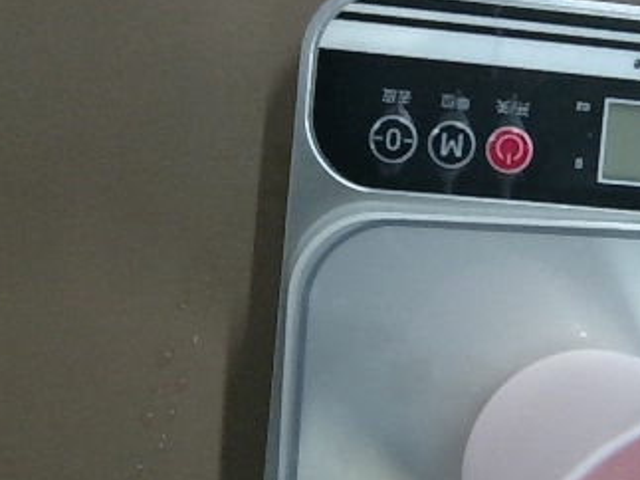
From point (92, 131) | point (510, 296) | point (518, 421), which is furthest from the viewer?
point (92, 131)

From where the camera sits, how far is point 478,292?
217 mm

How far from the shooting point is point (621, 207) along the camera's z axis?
22.7 cm

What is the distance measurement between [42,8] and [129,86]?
0.094 feet

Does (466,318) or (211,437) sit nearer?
(466,318)

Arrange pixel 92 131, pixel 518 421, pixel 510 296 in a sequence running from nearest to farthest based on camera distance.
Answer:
pixel 518 421, pixel 510 296, pixel 92 131

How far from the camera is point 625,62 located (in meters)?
0.22

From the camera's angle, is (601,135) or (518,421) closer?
(518,421)

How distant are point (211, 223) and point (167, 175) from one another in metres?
0.02

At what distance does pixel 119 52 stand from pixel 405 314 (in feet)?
0.33

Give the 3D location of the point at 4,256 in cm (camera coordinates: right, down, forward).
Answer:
(-7.9, 0.4, 24.8)

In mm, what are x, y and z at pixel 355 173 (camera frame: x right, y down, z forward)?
(9, -16, 227)

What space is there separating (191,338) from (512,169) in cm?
9.5

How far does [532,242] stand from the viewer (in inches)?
8.49

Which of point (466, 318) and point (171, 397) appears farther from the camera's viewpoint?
point (171, 397)

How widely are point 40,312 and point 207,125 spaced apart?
6.4 centimetres

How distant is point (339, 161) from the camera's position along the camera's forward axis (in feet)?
0.74

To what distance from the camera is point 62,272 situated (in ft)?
0.81

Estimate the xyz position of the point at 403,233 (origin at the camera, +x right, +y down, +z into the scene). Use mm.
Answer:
(19, -2, 216)

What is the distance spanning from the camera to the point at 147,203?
246 mm

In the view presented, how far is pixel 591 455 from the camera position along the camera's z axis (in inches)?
6.17

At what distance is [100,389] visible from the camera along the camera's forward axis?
252 mm

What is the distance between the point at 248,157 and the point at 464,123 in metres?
0.06
